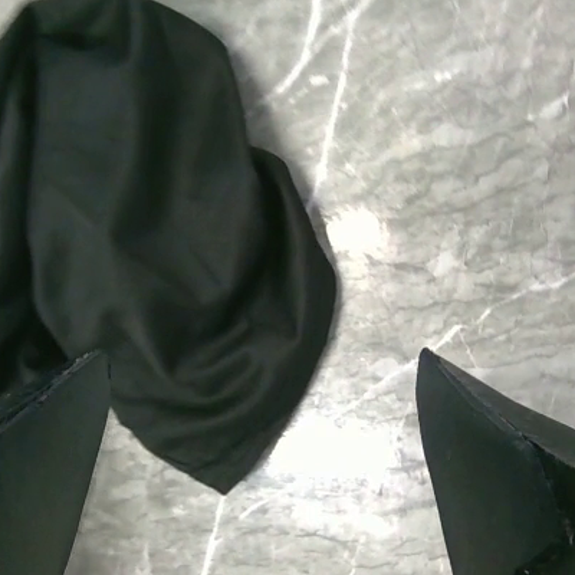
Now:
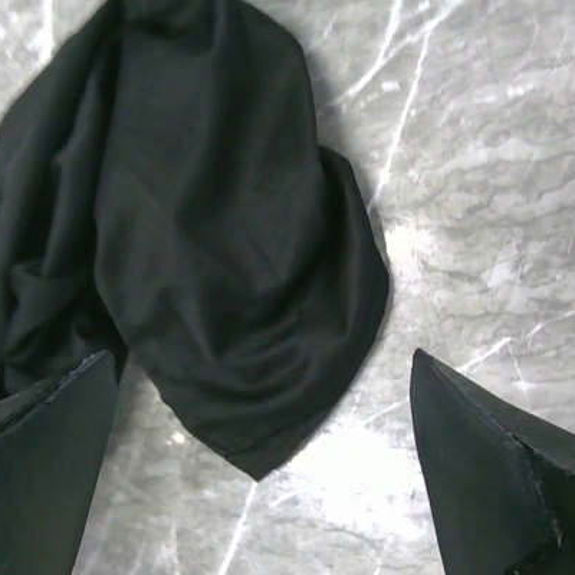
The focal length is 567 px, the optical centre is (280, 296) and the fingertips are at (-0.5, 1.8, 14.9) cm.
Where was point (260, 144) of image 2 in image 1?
[191, 152]
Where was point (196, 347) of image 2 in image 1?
[147, 365]
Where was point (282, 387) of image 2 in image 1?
[238, 397]
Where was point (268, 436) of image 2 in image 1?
[230, 448]
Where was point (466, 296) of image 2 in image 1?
[414, 287]
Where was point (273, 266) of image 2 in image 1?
[216, 276]
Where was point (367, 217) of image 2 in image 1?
[307, 216]
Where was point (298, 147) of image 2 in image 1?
[229, 151]
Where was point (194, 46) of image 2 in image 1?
[113, 56]
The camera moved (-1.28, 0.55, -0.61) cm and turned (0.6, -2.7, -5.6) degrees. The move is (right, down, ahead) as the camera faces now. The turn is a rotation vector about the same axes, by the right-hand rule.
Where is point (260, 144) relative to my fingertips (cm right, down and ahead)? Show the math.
Match in image 1: (191, 152)
Lens distortion: small
Corrected for the turn = (191, 152) rotated by (-0.6, 2.7, 5.6) degrees = (232, 152)
Parallax in x = 232 - 260 = -28 px
Pixels from centre = 232 - 280 = -48 px
Depth = (focal length · move right - pixels from centre · move ahead) / parallax = (567 · (-1.28) - (-48) · (-0.61)) / (-28) = (-725.76 - 29.28) / (-28) = -755.04 / (-28) = 27.0 cm
Right of the camera = (x - centre x) · depth / focal length = (260 - 280) · 27.0 / 567 = -1.0 cm
Down from the camera = (y - centre y) · depth / focal length = (144 - 296) · 27.0 / 567 = -7.2 cm
Offset = (right, down, depth) - fingertips = (-1.0, -7.2, 27.0) - (-0.5, 1.8, 14.9) = (-0.5, -9.0, 12.1) cm
Between the fingers? no
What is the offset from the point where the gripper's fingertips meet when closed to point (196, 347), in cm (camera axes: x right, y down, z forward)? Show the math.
Match in image 1: (147, 365)
Lens distortion: small
Corrected for the turn = (147, 365) rotated by (-0.6, 2.7, 5.6) degrees = (168, 358)
Parallax in x = 168 - 196 = -28 px
Pixels from centre = 168 - 280 = -112 px
Depth = (focal length · move right - pixels from centre · move ahead) / parallax = (567 · (-1.28) - (-112) · (-0.61)) / (-28) = (-725.76 - 68.32) / (-28) = -794.08 / (-28) = 28.4 cm
Right of the camera = (x - centre x) · depth / focal length = (196 - 280) · 28.4 / 567 = -4.2 cm
Down from the camera = (y - centre y) · depth / focal length = (347 - 296) · 28.4 / 567 = 2.6 cm
Offset = (right, down, depth) - fingertips = (-4.2, 2.6, 28.4) - (-0.5, 1.8, 14.9) = (-3.7, 0.8, 13.5) cm
Between the fingers? no
